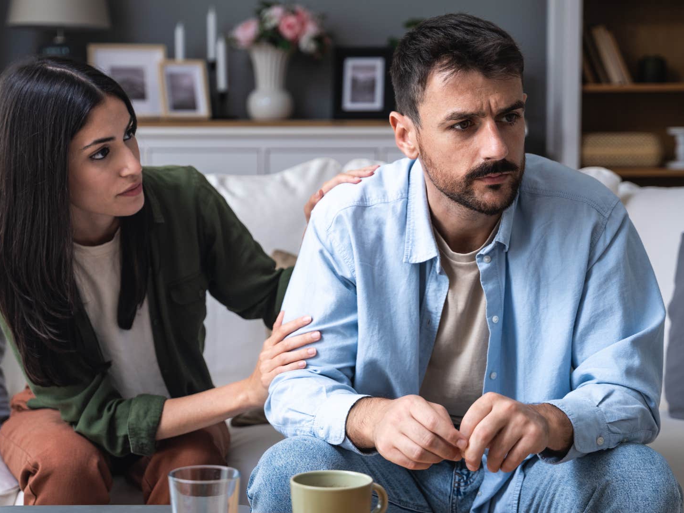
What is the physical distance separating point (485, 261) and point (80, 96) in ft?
2.23

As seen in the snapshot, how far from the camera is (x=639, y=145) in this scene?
3942mm

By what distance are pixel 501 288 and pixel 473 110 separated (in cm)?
27

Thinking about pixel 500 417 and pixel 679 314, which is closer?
pixel 500 417

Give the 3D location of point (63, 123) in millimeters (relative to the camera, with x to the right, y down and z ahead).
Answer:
(-440, -210, 1432)

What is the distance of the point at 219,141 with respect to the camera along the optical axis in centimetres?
386

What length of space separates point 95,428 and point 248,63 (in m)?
3.01

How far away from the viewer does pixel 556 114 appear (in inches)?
161

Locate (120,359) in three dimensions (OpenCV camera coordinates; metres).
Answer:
(-0.38, 0.18, 1.57)

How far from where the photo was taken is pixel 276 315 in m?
1.65

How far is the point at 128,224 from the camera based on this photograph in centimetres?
158

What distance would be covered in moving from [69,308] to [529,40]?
129 inches

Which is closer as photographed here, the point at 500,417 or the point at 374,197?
the point at 500,417

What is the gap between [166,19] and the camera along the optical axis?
4.18 m

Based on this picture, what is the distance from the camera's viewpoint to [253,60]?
4.04 metres

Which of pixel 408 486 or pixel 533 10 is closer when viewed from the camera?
pixel 408 486

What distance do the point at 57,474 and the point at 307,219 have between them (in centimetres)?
72

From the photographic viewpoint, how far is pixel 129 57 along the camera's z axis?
401 cm

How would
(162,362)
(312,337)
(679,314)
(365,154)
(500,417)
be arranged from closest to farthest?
(500,417), (312,337), (162,362), (679,314), (365,154)

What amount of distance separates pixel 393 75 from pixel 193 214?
450 mm

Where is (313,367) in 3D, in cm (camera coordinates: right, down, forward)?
(-4, 16, 131)

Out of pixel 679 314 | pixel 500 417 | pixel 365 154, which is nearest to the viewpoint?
pixel 500 417

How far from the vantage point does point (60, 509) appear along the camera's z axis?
3.56ft
